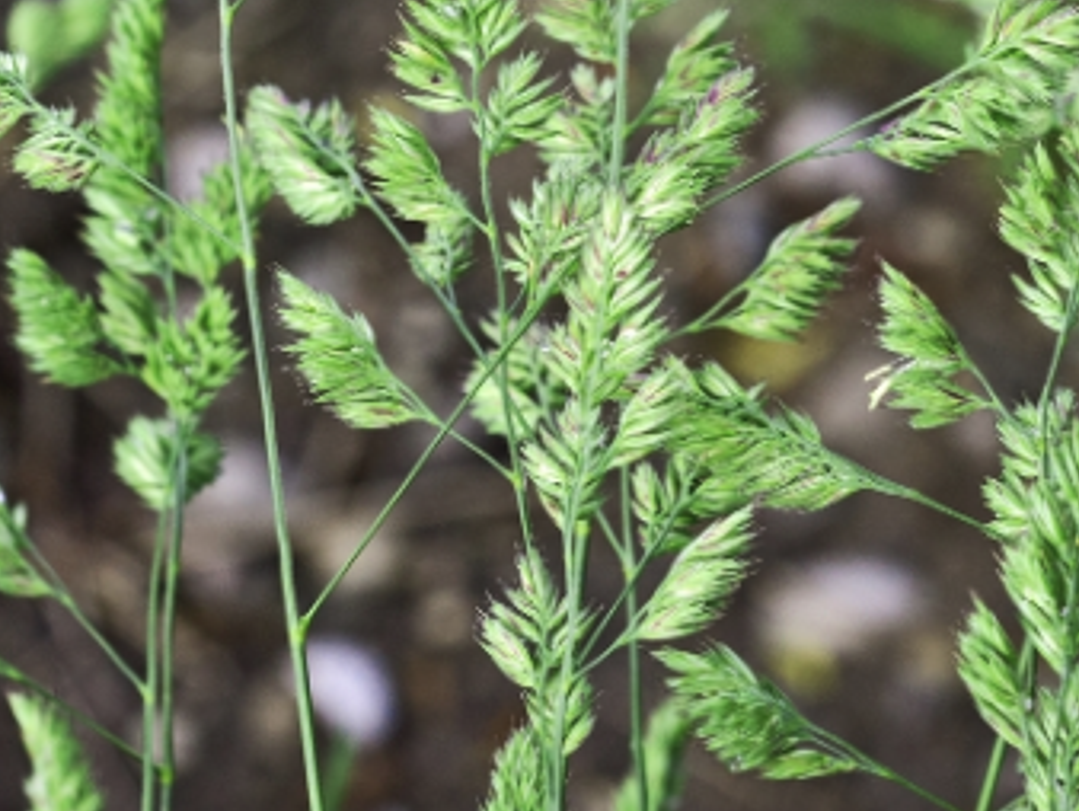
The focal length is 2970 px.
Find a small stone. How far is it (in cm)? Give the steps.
Position in the image: (837, 605)
Opposite edges: (761, 621), (924, 589)
Span in the image = sqrt((924 - 761)**2 + (621 - 589)**2) = 166 px
Physical span ~ 2.3 cm
Distance from the camera = focal length * physical span / span in the image = 2970 * 2.3 / 166 = 41.2 cm
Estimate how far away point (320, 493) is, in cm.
40.6
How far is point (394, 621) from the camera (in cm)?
40.1
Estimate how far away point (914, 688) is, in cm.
41.0
